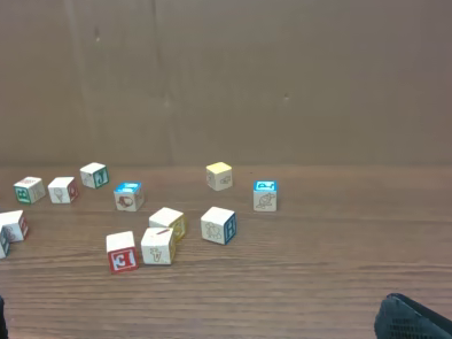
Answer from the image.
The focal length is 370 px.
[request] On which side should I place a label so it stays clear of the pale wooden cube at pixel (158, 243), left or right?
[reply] right
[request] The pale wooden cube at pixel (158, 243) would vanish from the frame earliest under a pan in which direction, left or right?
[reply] right
